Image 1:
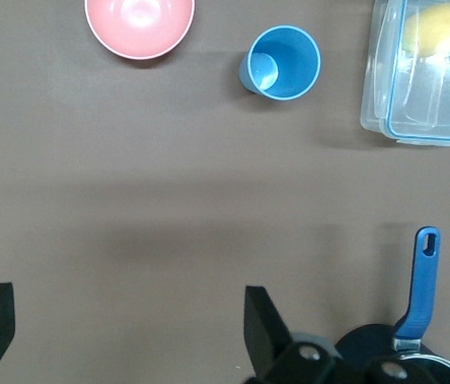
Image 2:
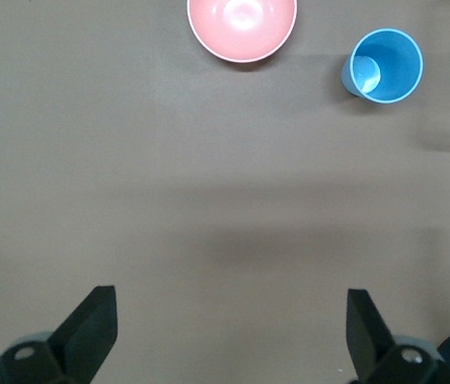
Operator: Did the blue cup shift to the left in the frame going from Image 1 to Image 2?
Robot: no
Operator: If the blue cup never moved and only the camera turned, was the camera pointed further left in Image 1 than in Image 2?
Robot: no
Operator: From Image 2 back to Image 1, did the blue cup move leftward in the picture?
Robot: yes
